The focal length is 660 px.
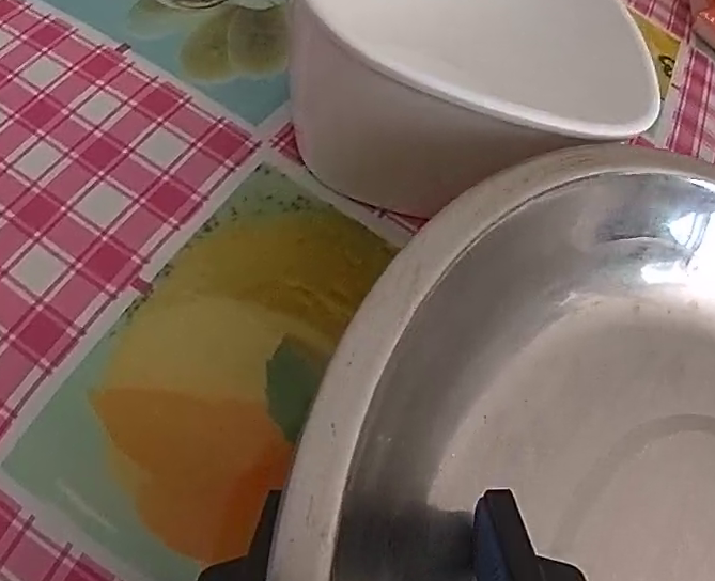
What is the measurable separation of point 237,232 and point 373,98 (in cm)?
5.5

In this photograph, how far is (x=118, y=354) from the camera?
150mm

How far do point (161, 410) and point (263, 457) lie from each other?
0.086 feet

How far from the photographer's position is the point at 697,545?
0.136 m

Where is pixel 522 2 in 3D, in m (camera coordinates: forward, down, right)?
(0.208, -0.101, 0.056)

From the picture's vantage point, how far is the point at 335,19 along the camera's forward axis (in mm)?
137

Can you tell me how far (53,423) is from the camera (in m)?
0.136

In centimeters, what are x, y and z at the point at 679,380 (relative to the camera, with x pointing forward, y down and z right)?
(15.6, 2.3, 8.4)

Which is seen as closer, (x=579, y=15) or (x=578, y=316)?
(x=578, y=316)

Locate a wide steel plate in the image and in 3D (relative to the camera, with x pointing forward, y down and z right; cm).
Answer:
(656,517), at (13.7, 5.3, 7.1)

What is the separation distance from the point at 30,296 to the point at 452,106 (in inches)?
4.35

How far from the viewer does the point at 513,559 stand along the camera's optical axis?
9.1cm

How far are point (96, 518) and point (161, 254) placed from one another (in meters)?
0.070

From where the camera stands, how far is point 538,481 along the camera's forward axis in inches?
5.27

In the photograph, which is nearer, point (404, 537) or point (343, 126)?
point (404, 537)

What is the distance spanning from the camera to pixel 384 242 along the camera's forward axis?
0.190 metres

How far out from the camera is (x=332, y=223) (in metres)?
0.188

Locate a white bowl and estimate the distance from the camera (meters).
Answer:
(463, 34), 0.226 meters

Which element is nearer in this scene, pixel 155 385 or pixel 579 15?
pixel 155 385
